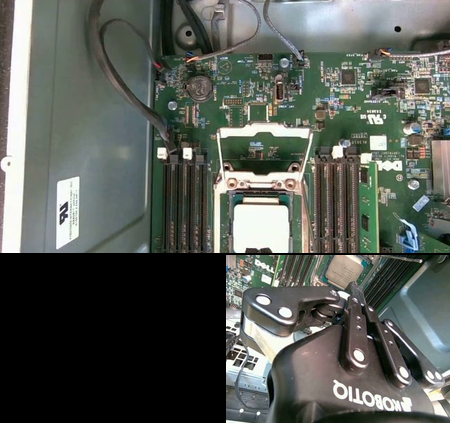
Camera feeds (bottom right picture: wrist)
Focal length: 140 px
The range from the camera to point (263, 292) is 7 cm.
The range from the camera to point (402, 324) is 19 cm.
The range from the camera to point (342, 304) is 11 cm.
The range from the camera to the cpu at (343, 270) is 19 cm.
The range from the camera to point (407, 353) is 10 cm.
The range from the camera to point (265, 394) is 30 cm.
